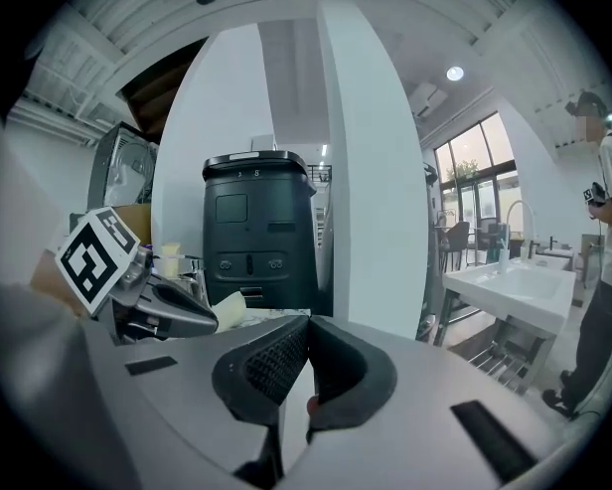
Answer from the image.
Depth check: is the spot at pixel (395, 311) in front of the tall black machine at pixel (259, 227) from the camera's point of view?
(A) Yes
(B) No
(A) Yes
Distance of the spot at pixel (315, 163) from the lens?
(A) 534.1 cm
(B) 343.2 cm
(A) 534.1 cm
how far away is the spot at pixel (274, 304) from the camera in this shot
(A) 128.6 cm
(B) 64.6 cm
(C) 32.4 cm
(B) 64.6 cm
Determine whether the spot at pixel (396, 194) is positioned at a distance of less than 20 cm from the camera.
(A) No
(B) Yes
(A) No
